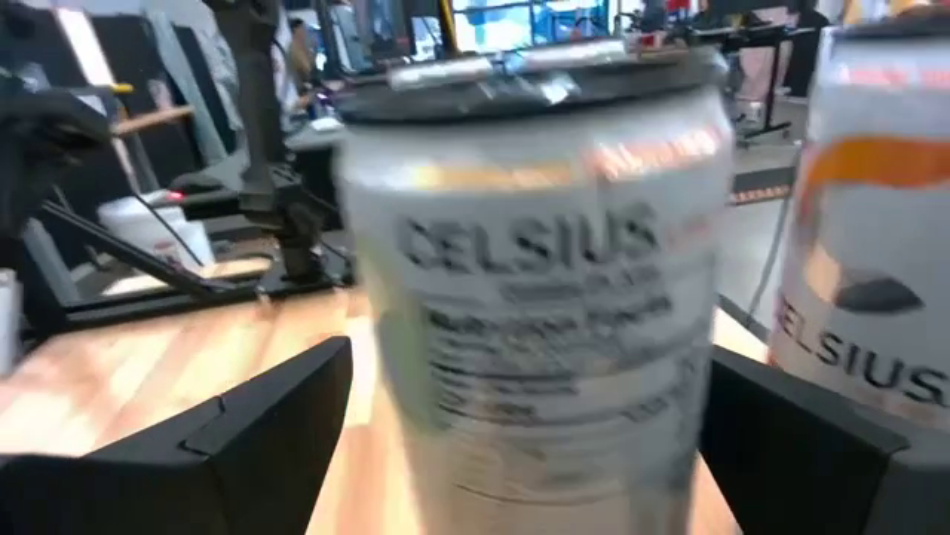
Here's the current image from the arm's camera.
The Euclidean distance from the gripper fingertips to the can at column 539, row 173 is 6.0 cm.
